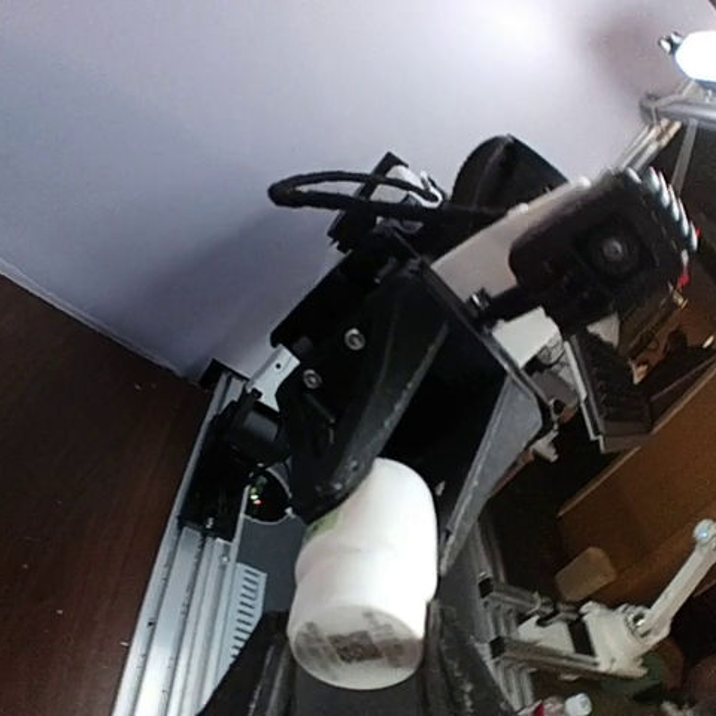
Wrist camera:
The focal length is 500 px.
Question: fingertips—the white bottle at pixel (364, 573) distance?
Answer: ~19 millimetres

